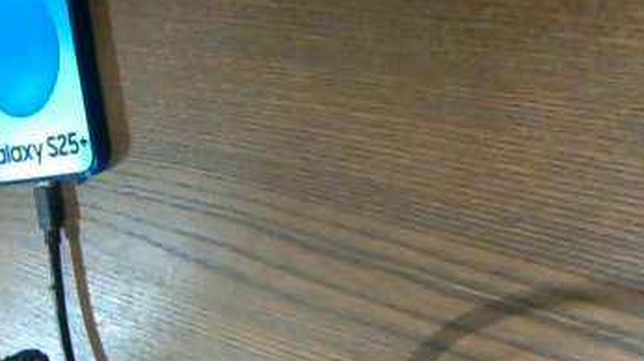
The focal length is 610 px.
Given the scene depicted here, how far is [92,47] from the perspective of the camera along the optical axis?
24.5cm

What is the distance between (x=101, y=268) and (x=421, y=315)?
14.1cm

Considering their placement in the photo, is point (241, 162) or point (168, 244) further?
point (168, 244)

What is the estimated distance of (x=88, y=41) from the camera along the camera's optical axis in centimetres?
24.3

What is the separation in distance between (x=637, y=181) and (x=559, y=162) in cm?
2.1

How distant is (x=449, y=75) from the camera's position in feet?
0.599

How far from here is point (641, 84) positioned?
159mm

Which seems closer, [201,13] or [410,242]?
[410,242]

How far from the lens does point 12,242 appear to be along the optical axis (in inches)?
11.27

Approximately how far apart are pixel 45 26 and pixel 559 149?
0.653 ft

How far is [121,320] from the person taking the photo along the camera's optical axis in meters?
0.261

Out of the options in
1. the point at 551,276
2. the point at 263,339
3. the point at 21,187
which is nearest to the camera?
the point at 551,276

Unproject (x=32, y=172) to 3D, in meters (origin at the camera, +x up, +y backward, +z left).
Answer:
(0.004, -0.261, 0.122)

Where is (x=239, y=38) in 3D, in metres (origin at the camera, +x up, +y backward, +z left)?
(0.050, -0.214, 0.029)

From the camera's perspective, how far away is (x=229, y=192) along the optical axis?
0.226 metres

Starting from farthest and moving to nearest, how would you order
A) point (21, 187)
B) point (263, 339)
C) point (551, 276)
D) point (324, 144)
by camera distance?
point (21, 187)
point (263, 339)
point (324, 144)
point (551, 276)

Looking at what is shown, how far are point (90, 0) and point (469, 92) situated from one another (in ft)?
0.516

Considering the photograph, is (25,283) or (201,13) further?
(25,283)

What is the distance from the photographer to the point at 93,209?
25.9 cm

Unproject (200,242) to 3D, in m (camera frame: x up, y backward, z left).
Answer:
(-0.024, -0.236, 0.047)

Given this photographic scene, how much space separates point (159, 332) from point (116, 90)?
0.100 metres

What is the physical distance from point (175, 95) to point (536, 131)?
0.433 feet

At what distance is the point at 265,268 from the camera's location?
224 millimetres
